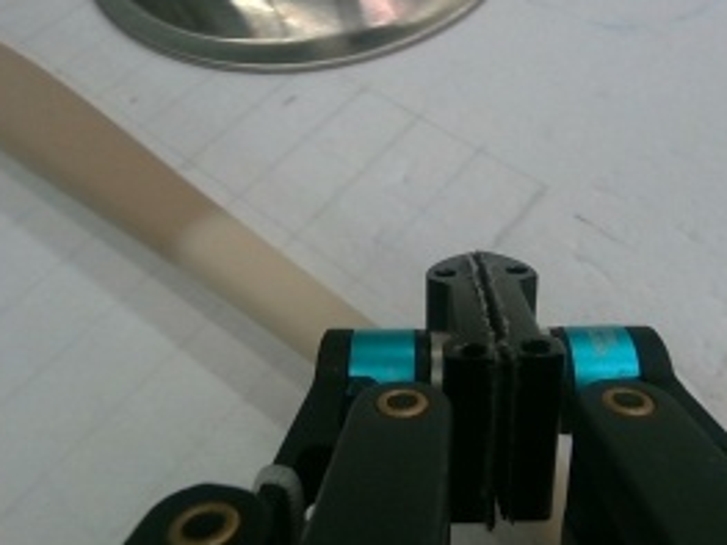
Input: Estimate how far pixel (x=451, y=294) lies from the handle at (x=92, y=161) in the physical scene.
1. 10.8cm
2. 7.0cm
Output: 1
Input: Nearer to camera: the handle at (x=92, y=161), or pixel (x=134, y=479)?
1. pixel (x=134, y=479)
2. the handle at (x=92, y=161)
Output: 1
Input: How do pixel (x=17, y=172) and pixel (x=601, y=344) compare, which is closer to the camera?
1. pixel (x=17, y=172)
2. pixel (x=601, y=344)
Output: 2
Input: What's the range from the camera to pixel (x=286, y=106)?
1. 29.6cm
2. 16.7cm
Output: 2
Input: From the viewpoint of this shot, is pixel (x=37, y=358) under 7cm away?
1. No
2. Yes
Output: 1
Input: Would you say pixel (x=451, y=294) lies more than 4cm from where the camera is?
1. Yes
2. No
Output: 1
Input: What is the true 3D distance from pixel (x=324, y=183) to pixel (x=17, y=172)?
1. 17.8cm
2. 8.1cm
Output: 2
